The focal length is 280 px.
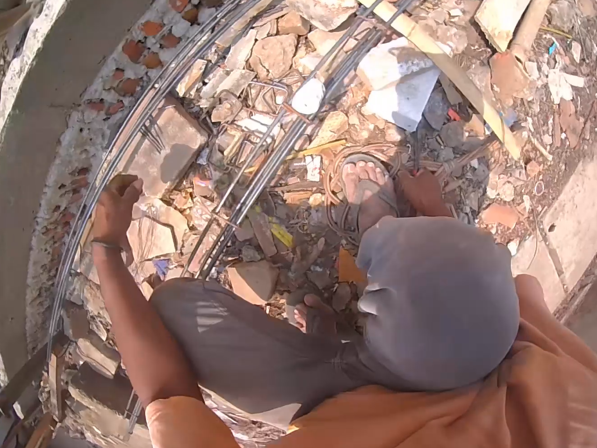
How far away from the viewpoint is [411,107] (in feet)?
1.46

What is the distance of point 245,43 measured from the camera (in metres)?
0.48

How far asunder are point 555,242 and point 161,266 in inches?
48.93

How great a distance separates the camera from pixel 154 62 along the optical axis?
1.504ft

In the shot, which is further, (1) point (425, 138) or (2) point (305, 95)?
(1) point (425, 138)

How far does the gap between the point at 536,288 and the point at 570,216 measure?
0.81m

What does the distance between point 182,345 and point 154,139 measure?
40.0 centimetres

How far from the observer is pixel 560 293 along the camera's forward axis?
2.383 ft

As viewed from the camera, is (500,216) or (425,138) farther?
(500,216)

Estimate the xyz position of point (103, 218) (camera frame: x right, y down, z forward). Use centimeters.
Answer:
(-28.2, -0.6, 32.4)

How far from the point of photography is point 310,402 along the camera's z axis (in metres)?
0.35

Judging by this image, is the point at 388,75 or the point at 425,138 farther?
the point at 425,138

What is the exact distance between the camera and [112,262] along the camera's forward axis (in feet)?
1.02

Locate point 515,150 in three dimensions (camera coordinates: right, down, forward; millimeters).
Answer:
(437, -150, 419)

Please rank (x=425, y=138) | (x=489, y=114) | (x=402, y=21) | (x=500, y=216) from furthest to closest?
(x=500, y=216) > (x=425, y=138) > (x=489, y=114) > (x=402, y=21)

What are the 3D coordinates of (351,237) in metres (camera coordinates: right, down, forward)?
(0.120, 0.030, 0.625)

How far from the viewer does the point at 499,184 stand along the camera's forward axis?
23.55 inches

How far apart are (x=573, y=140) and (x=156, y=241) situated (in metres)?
1.27

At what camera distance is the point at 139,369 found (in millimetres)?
265

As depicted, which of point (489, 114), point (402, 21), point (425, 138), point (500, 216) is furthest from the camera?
point (500, 216)

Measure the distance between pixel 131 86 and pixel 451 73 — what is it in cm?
63.0

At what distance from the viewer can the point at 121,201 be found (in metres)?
0.36

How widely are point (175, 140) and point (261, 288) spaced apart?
14.92 inches
